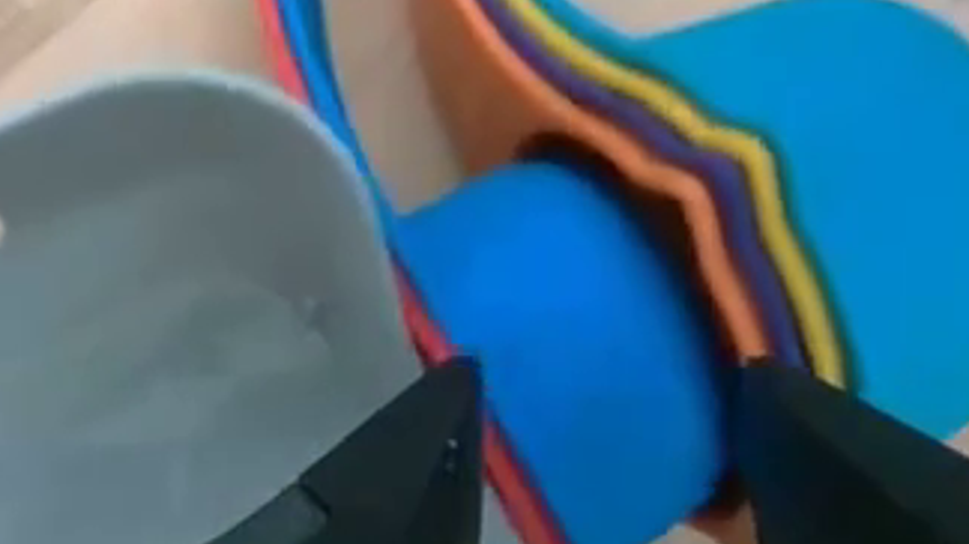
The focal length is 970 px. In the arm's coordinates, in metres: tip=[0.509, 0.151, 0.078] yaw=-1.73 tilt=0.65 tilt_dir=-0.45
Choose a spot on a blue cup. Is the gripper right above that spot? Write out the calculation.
Blue cup: pixel (569, 354)
Going straight down, the gripper lands at: (578, 433)
Gap right in the picture ≈ -0.002 m
Gap up in the picture ≈ 0.010 m
Picture right, in the arm's axes = (cos(yaw), sin(yaw)) = (cos(-1.73), sin(-1.73)) = (-0.159, -0.987)
Picture up, in the arm's axes = (-sin(yaw), cos(yaw)) = (0.987, -0.159)
Move = gap right * picture right + gap up * picture up = -0.002 * (-0.159, -0.987) + 0.010 * (0.987, -0.159) = (0.010, 0.000) m
Target = tip + move = (0.509, 0.151) + (0.010, 0.000) = (0.519, 0.151) m
Distance to move = sqrt(0.010^2 + 0.000^2) = 0.010 m
Lined up (within 0.02 m)? 0.010 < 0.02, so yes
